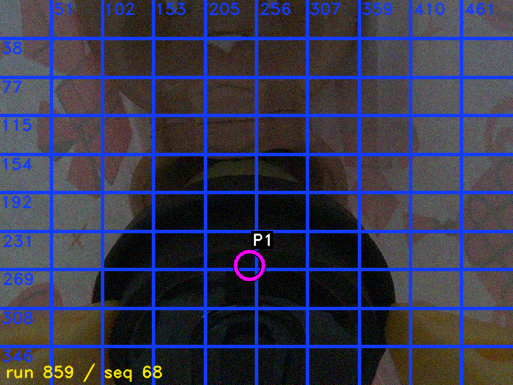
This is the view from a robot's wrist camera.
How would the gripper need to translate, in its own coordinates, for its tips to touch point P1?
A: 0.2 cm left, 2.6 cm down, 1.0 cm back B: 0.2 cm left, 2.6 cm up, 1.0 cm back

B

